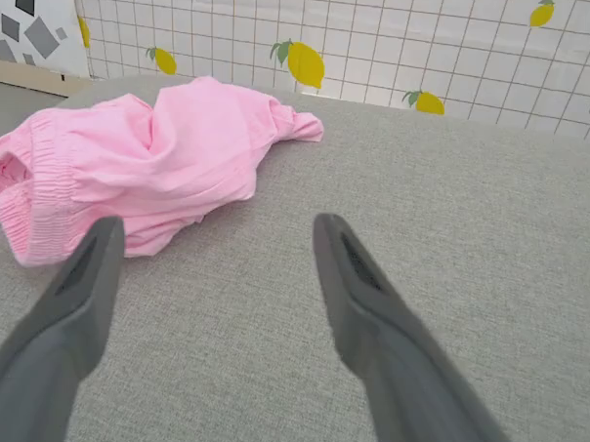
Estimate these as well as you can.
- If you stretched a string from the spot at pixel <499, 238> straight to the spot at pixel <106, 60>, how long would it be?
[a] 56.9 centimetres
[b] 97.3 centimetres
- b
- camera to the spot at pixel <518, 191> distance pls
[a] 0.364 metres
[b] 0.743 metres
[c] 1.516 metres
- a
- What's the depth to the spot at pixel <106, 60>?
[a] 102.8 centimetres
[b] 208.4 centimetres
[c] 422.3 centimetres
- a
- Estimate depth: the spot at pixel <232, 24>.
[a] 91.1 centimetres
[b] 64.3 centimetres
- a
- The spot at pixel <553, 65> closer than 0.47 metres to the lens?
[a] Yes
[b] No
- b
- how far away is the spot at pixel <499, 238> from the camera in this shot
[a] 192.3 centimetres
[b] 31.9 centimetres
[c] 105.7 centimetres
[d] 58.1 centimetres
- b
